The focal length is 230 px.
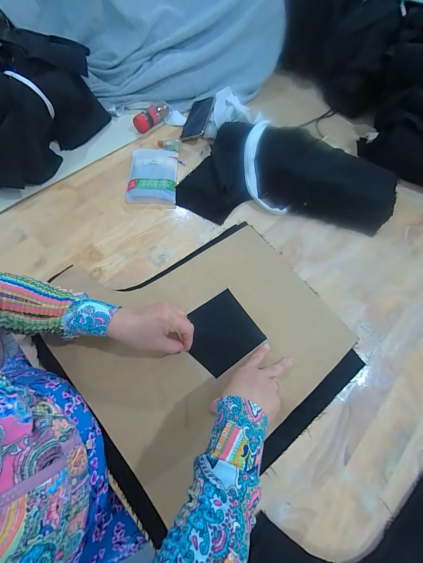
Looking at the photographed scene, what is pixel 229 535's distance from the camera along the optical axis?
0.19 m

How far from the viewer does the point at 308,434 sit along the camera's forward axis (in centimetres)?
35.3

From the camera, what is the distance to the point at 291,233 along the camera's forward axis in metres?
0.51

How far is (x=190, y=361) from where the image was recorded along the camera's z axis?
38.3 cm

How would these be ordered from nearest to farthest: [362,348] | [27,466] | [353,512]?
[27,466] < [353,512] < [362,348]

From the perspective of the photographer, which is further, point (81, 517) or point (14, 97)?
point (14, 97)

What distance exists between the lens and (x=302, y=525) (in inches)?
12.08

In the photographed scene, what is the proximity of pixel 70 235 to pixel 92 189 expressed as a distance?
0.14m

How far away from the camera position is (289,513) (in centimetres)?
31.2

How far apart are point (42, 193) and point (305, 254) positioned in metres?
0.62

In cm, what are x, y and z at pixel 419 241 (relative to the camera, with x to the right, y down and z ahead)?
(45.9, -9.0, 51.1)

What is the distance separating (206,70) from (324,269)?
66.7 centimetres

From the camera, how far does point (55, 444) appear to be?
0.22 meters

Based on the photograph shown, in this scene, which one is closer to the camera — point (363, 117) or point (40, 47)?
point (40, 47)

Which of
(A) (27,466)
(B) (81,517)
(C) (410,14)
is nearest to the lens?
(A) (27,466)

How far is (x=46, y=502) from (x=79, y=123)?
0.75 metres

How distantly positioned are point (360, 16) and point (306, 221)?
25.46 inches

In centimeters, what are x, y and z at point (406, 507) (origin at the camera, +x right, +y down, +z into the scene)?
(26.9, 31.2, 31.8)

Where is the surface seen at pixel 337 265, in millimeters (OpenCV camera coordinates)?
(262, -34, 481)

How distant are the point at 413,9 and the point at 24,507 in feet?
3.92

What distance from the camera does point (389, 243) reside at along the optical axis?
50.5 cm

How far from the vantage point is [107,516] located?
32.2 centimetres

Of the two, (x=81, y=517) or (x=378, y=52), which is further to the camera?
(x=378, y=52)
